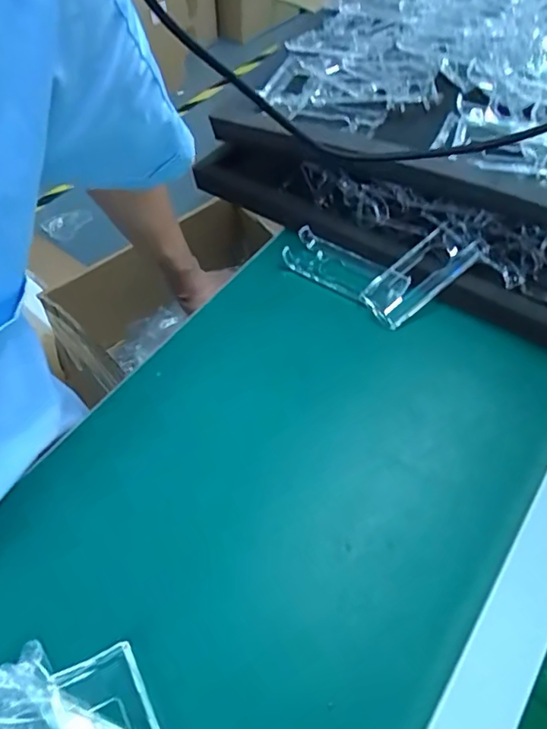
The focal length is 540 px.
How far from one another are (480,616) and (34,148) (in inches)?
13.32

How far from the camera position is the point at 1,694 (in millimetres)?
290

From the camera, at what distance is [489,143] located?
452 millimetres

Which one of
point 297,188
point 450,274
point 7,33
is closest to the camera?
point 7,33

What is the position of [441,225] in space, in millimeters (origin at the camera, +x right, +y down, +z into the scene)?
(154, -127, 493)

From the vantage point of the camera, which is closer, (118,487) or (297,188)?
(118,487)

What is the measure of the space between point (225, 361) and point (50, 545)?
0.187m

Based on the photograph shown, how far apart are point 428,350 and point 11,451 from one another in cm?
32.7

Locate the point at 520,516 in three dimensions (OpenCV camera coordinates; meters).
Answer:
(0.164, 0.102, 0.360)

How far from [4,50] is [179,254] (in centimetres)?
34.8

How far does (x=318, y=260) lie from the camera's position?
0.500 m

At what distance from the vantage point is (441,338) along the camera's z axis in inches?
17.81

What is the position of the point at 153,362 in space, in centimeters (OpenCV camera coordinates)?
(-9.7, -0.2, 43.6)

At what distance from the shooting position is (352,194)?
0.500 meters

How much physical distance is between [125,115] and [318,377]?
24.3cm

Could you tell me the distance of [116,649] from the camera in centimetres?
30.3

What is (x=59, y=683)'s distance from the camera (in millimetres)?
291

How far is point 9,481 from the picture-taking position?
36.5 centimetres

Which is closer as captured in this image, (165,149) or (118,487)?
(165,149)

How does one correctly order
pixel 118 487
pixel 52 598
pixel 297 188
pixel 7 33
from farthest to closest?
1. pixel 297 188
2. pixel 118 487
3. pixel 52 598
4. pixel 7 33

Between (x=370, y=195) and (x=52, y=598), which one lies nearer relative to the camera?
(x=52, y=598)

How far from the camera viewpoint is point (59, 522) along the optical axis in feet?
1.273

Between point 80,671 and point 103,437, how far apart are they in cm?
16.6
